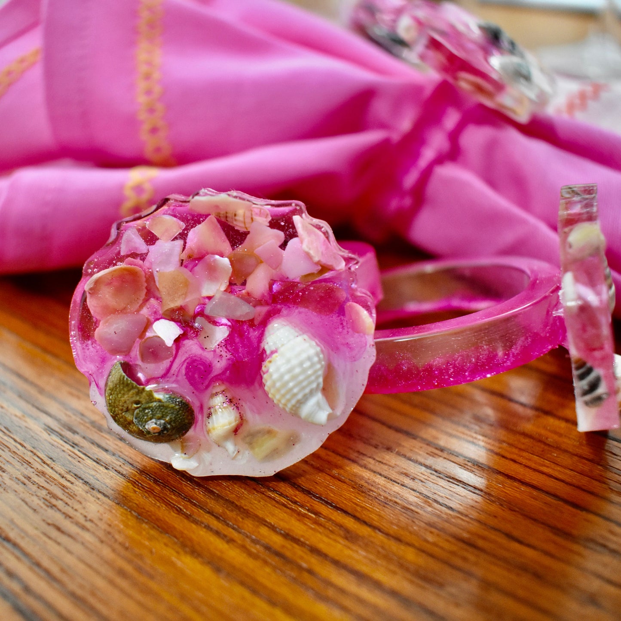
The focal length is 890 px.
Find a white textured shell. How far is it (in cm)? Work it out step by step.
Position in the image: (294, 373)
Endpoints: (274, 321), (316, 424)
Span in the image = √((316 − 274)² + (424 − 321)²) = 111 px
Physical span ≈ 1.8 cm
Distance from the camera = focal length × physical span / span in the image = 890 × 1.8 / 111 = 14.4 cm
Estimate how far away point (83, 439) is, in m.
0.164
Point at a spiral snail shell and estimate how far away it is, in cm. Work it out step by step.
Position in the image: (146, 409)
Endpoints: (105, 386), (187, 431)
Span in the image = √((187 − 105)² + (431 − 386)²) = 94 px
Physical span ≈ 1.5 cm
Distance from the camera = focal length × physical span / span in the image = 890 × 1.5 / 94 = 14.2 cm
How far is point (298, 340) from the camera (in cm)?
14.4
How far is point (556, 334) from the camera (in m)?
0.163
